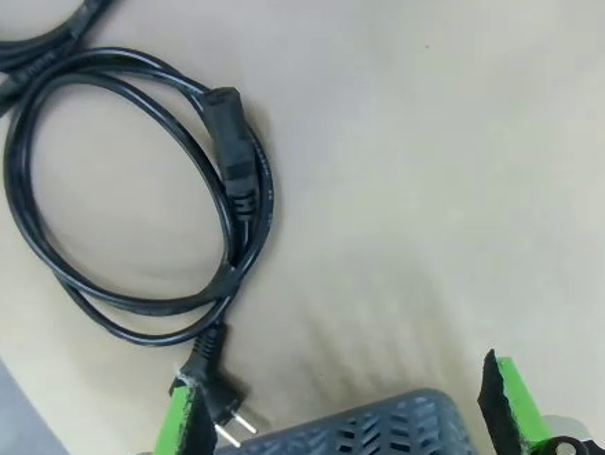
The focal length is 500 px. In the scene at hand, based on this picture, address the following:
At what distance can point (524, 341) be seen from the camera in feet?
0.808

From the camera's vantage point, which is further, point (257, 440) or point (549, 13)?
point (257, 440)

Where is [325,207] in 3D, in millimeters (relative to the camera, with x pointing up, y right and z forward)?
(10, 11, 243)

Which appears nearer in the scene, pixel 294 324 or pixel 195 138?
pixel 195 138

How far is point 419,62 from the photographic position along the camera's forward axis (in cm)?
21.4

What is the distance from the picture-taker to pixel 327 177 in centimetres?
23.8

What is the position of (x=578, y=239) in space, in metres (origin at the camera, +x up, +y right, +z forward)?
(-0.004, 0.138, 0.224)

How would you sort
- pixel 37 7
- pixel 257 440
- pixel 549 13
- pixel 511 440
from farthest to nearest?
pixel 257 440 > pixel 37 7 > pixel 549 13 > pixel 511 440

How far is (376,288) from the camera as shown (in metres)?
0.251

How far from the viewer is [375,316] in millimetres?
256

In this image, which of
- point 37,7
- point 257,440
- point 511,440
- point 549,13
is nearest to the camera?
point 511,440

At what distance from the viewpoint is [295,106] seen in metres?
0.230

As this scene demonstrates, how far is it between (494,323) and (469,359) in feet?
0.083

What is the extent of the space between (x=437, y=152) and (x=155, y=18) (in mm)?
153

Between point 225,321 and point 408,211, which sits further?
point 225,321

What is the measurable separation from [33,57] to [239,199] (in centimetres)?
14.2

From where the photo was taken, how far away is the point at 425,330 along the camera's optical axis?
0.833 ft

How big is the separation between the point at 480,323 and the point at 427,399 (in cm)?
5.2

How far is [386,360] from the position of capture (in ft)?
0.866

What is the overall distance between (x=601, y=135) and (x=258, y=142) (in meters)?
0.164

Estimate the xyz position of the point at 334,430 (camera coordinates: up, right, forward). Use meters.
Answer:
(-0.114, 0.016, 0.265)

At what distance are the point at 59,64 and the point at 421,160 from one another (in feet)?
0.626

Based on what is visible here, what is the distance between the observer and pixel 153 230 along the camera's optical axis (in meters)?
0.263
